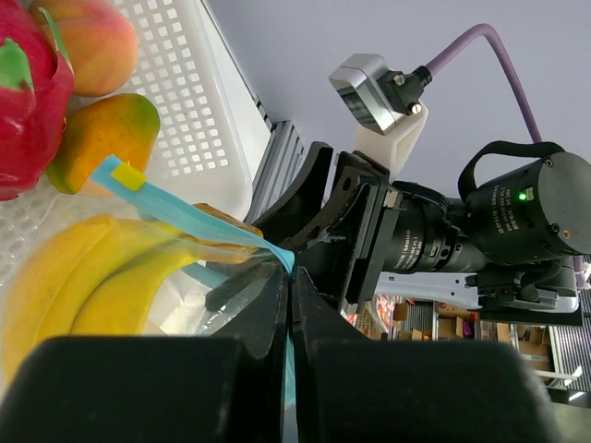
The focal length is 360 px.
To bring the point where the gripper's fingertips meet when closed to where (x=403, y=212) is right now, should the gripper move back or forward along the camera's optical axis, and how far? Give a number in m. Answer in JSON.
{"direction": "forward", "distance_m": 0.080}

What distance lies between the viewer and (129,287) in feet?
0.461

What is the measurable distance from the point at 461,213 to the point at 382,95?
0.098 meters

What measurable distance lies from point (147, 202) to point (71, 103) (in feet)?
0.673

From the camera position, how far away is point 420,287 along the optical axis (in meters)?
0.484

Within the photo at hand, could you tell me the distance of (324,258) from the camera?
0.213m

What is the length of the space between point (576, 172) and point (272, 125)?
1.955ft

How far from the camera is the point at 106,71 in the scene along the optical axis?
0.874 feet

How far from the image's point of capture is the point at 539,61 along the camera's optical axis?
1.698 ft

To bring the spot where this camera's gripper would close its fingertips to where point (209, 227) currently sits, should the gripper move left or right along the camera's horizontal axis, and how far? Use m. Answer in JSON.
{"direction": "left", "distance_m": 0.034}

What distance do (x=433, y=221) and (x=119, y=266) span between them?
18.5 centimetres

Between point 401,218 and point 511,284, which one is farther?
point 511,284

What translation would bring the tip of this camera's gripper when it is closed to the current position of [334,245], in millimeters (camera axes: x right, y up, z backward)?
(24, 8, -61)

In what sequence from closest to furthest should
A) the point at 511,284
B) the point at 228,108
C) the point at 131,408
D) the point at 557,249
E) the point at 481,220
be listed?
the point at 131,408 < the point at 557,249 < the point at 481,220 < the point at 511,284 < the point at 228,108

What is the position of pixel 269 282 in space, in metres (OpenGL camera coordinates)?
(-0.009, -0.019, -0.117)

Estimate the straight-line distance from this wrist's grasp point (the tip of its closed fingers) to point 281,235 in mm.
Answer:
94

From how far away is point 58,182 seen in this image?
0.261m

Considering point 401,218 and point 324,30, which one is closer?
point 401,218

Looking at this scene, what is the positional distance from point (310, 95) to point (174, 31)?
1.252 ft

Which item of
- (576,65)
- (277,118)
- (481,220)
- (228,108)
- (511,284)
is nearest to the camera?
(481,220)

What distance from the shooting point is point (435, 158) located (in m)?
0.726

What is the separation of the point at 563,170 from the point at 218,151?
28.0cm

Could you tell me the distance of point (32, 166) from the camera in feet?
0.681

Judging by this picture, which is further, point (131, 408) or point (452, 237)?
point (452, 237)

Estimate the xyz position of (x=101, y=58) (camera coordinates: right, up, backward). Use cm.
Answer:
(-14.1, 12.0, -25.7)

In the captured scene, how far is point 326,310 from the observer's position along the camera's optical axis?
9.4cm

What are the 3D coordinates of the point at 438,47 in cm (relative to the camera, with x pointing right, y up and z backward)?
(21.1, 26.6, -53.4)
